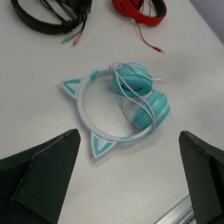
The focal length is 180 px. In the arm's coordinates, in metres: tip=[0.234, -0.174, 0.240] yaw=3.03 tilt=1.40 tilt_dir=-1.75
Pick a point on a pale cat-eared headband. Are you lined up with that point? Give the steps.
Pale cat-eared headband: pixel (134, 81)
Where the gripper would land if lowered straight down: (86, 177)
Gap right in the picture ≈ 0.066 m
Gap up in the picture ≈ 0.187 m
Picture right, in the arm's axes = (cos(yaw), sin(yaw)) = (cos(3.03), sin(3.03)) = (-0.994, 0.111)
Picture up, in the arm's axes = (-sin(yaw), cos(yaw)) = (-0.111, -0.994)
Move = gap right × picture right + gap up × picture up = 0.066 × (-0.994, 0.111) + 0.187 × (-0.111, -0.994) = (-0.086, -0.179) m
Goal = tip + move = (0.234, -0.174) + (-0.086, -0.179) = (0.148, -0.353) m
Distance to move = √((-0.086)² + (-0.179)²) = 0.199 m
Lined up (within 0.02 m)? 0.199 ≥ 0.02, so no
